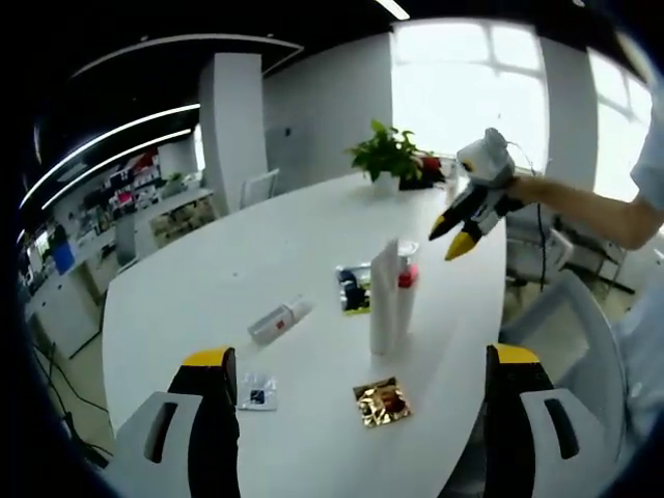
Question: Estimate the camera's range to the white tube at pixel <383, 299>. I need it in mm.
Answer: Its depth is about 223 millimeters.

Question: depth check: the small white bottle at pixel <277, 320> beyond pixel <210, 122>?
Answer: no

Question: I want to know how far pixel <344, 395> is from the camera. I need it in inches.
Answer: About 9.9 inches from the camera.

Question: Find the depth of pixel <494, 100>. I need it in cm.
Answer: Close to 142.4 centimeters.

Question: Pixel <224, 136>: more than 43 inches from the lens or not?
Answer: yes

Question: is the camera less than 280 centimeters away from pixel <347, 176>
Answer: yes

